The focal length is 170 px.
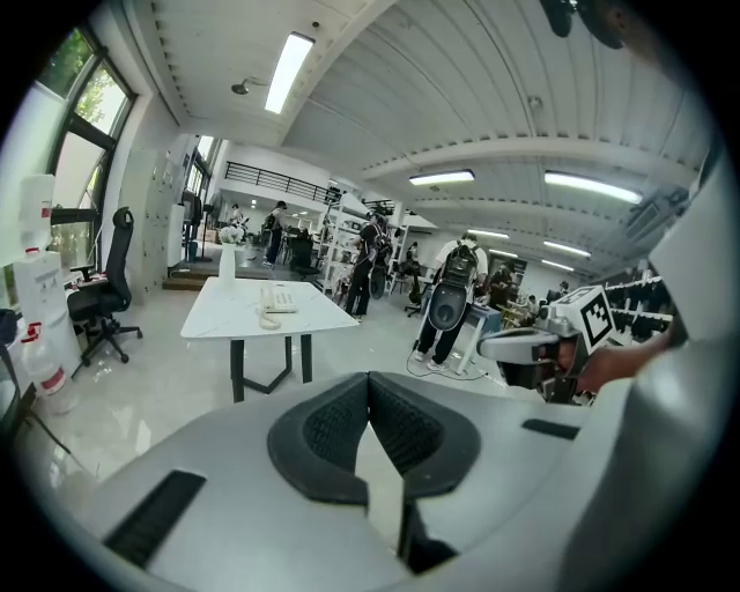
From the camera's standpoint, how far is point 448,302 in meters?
1.725

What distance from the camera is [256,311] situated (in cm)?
67.6

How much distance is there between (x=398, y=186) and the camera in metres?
4.057

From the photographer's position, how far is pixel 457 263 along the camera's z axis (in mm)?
1696

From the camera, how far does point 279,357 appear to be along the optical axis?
1.430m

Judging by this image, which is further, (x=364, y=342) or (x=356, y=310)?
(x=356, y=310)

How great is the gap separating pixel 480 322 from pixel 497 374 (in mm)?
1013

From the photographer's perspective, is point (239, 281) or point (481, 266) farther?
point (481, 266)

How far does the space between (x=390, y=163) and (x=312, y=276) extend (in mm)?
2929

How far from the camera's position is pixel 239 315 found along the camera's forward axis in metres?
0.605

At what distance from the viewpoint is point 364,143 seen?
2.512 metres

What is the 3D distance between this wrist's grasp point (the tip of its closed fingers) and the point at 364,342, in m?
2.088

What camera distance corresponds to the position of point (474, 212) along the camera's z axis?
4102 mm

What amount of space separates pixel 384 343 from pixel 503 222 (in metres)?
4.930

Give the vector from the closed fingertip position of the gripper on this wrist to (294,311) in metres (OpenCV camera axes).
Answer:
(-0.349, 0.035, 0.659)

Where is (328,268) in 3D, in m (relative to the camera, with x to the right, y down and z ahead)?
(-0.809, -0.495, 3.546)

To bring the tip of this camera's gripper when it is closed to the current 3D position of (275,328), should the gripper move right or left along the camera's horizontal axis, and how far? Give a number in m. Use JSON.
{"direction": "left", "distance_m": 0.351}

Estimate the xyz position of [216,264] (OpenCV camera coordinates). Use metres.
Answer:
(-3.051, -0.574, 2.851)

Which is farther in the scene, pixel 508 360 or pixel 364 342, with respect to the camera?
pixel 364 342

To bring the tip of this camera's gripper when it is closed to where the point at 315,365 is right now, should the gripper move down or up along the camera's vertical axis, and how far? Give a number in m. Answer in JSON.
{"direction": "down", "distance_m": 0.615}

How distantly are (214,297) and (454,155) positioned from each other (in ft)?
10.247

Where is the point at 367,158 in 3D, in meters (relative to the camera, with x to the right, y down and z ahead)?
(-0.016, -2.736, 3.051)

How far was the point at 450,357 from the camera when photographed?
2167mm

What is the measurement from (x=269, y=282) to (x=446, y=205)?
4.681 metres

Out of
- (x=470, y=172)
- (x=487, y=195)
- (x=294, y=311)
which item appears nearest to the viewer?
(x=294, y=311)

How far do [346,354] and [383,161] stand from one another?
3.572m

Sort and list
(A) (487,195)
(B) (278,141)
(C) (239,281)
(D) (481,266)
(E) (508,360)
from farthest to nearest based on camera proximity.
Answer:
1. (A) (487,195)
2. (B) (278,141)
3. (D) (481,266)
4. (C) (239,281)
5. (E) (508,360)
